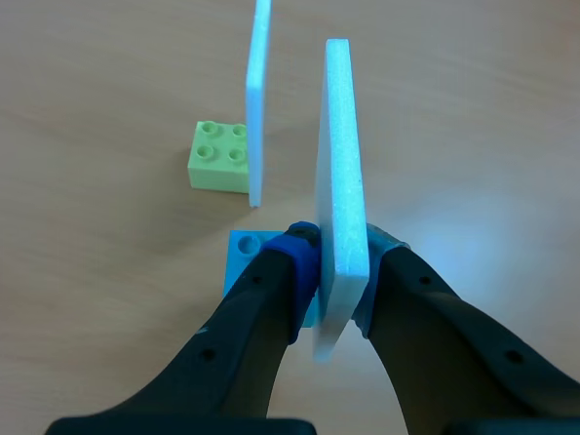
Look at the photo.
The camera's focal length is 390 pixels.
distance camera to the thin white foam card at (340,156) (inches): 3.7
distance camera to the light green toy brick at (219,156) (inches): 7.6
distance camera to the point at (179,254) (inches): 7.3
distance camera to the point at (36,78) (inches): 8.9
